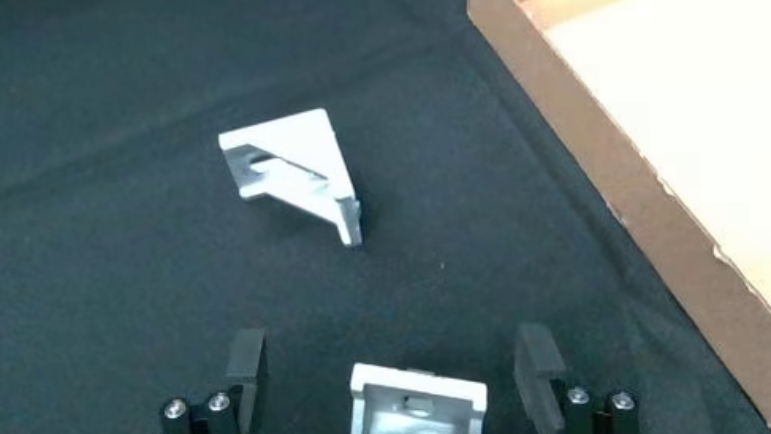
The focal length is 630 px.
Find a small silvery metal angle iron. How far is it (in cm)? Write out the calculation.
Pixel: (417, 426)
Endpoints: (352, 420), (482, 424)
Size in the image = √((482 − 352)² + (424 − 420)²) = 130 px
Actual size ≈ 3.5 cm
Depth = focal length × actual size ÷ size in the image = 630 × 3.5 ÷ 130 = 17.0 cm
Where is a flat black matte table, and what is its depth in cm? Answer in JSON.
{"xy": [30, 224], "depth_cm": 25.0}
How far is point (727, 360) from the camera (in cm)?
19.2
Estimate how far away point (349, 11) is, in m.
0.305
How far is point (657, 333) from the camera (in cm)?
20.3
